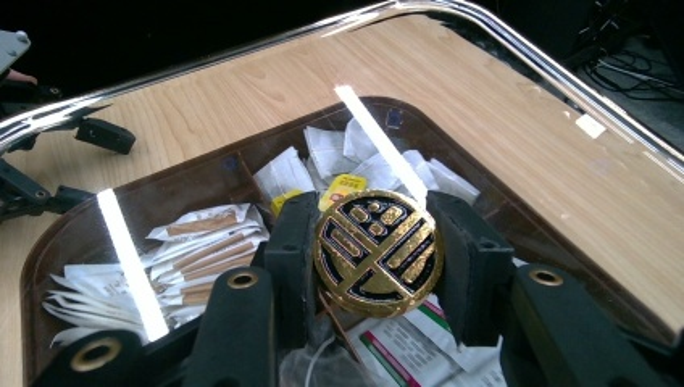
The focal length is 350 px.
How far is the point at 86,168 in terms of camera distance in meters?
0.307

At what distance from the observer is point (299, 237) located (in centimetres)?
7.4

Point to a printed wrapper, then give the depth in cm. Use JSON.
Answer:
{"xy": [407, 345], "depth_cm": 17.5}

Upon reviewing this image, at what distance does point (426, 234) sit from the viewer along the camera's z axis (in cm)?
7.7

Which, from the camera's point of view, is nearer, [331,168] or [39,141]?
[331,168]

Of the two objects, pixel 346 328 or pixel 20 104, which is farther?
pixel 20 104

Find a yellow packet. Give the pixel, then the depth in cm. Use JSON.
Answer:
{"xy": [344, 184], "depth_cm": 23.3}

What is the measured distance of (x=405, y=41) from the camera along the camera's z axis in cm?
43.6

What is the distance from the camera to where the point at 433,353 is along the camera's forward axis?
165 millimetres

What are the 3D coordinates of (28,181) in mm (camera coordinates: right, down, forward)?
(-211, -8, 234)

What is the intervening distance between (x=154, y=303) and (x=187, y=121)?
8.34 inches

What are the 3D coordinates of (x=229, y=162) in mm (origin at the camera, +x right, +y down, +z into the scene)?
(-76, -21, 238)

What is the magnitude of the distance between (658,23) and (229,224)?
196.9cm

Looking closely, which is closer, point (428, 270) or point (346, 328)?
point (428, 270)

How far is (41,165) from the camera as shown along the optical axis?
12.16 inches

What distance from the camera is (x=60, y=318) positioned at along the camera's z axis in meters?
0.172

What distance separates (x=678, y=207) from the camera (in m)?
0.277

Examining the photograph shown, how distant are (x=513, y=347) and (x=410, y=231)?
0.096 feet

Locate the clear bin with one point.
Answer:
(518, 39)

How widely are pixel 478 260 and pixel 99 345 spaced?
6.6 cm
